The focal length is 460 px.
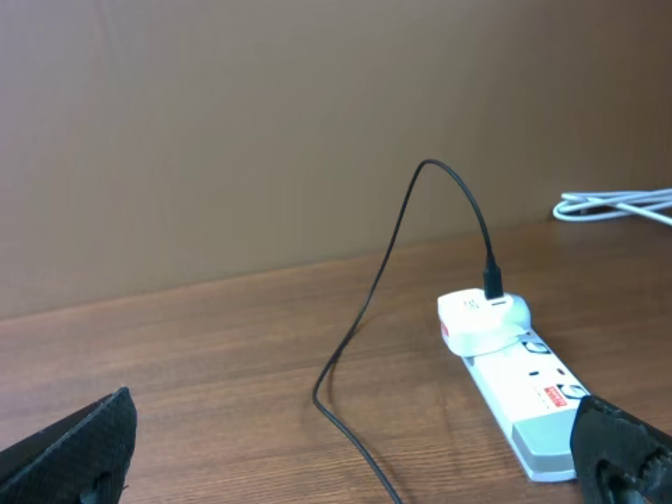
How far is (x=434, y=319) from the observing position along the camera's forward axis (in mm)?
456

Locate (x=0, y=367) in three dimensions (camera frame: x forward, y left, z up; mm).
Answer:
(534, 385, -133)

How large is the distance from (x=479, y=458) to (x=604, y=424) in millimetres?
246

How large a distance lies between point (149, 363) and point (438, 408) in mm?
307

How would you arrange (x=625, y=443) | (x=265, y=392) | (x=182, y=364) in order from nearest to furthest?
(x=625, y=443)
(x=265, y=392)
(x=182, y=364)

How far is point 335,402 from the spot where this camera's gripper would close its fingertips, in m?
0.294

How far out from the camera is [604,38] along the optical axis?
1.764ft

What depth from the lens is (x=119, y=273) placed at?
639 millimetres

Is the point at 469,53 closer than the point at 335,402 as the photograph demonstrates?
No

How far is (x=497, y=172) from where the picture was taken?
60.0cm

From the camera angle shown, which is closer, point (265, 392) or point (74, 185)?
point (265, 392)

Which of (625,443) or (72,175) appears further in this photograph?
(72,175)

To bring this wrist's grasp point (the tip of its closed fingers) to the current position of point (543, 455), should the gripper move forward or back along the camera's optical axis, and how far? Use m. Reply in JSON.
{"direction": "forward", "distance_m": 0.171}

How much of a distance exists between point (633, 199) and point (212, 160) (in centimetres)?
55.2

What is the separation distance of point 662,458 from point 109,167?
62.7cm

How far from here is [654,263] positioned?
0.470 m

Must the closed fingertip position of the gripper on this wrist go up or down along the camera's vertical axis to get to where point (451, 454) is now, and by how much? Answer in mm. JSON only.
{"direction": "down", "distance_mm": 104}

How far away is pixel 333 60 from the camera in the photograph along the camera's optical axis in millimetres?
539

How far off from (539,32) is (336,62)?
248 mm

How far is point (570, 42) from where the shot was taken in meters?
0.539

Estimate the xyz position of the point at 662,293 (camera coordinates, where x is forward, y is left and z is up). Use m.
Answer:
(0.422, -0.316, -0.040)

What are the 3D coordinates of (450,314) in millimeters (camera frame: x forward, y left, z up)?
(365, -93, -51)

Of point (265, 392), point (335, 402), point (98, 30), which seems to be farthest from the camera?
point (98, 30)

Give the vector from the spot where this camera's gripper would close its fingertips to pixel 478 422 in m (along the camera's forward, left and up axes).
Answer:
(0.233, -0.101, -0.090)

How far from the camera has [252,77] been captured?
0.543 metres

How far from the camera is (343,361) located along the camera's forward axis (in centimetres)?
42.2

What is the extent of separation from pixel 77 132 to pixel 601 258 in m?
0.637
